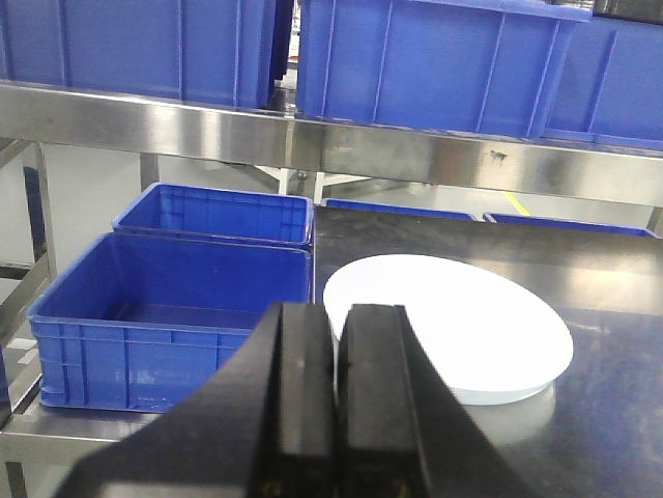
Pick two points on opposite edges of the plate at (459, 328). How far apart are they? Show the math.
Real size ≈ 18.0 cm
Edges: (343, 267), (555, 378)
Size in the image = √((555 - 343)² + (378 - 267)²) = 239 px
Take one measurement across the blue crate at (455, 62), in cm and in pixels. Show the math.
Real size ≈ 32.5 cm
Edges: (300, 49), (561, 71)
Size in the image = √((561 - 300)² + (71 - 49)²) = 262 px
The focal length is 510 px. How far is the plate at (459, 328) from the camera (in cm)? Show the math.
Distance = focal length · real size / size in the image = 510 · 18.0 / 239 = 38.4 cm
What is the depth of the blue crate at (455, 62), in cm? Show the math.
Distance = focal length · real size / size in the image = 510 · 32.5 / 262 = 63.3 cm
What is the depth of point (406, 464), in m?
0.071
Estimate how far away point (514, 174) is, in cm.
62.6
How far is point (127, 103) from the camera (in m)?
0.571
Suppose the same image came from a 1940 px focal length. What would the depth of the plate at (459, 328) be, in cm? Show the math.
Distance = focal length · real size / size in the image = 1940 · 18.0 / 239 = 146.1 cm
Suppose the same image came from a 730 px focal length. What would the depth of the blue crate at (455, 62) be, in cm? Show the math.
Distance = focal length · real size / size in the image = 730 · 32.5 / 262 = 90.6 cm
